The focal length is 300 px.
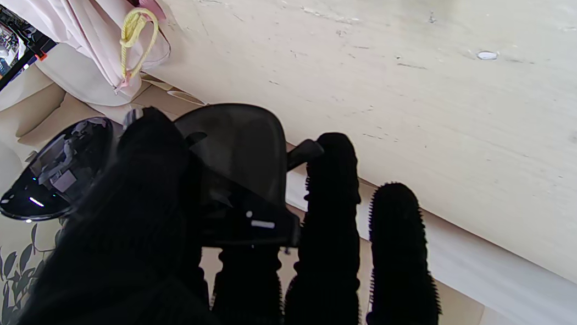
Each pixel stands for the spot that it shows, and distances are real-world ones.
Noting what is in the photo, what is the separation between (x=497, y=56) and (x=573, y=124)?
0.201ft

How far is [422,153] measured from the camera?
312mm

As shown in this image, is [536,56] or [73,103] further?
[73,103]

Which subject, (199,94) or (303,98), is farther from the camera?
(199,94)

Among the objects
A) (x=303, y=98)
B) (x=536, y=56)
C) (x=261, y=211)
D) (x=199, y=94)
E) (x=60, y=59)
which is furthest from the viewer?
(x=60, y=59)

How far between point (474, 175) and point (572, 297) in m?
0.218

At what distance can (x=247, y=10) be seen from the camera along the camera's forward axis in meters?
0.264

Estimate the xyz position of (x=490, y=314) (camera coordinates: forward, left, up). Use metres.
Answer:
(0.380, -0.234, -0.177)

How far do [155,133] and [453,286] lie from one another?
42.3cm

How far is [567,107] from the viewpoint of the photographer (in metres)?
0.180

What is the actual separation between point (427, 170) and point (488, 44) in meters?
0.184

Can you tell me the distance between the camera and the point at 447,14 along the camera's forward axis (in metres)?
0.168

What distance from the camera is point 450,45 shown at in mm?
184

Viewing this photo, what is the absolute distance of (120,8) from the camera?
34.1 cm

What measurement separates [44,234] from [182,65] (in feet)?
1.447

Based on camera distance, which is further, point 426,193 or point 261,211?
point 426,193

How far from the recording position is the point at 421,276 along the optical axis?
0.109 m

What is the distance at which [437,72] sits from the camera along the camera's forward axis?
208 mm

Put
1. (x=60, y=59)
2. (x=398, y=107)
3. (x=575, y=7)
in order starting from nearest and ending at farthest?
(x=575, y=7) < (x=398, y=107) < (x=60, y=59)

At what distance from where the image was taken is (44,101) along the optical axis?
73.2 centimetres

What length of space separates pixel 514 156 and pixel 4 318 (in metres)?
0.780

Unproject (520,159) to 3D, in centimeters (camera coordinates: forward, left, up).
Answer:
(24.0, -16.9, 0.3)

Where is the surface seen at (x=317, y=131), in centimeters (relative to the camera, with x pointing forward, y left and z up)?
(42.1, -3.9, 4.3)
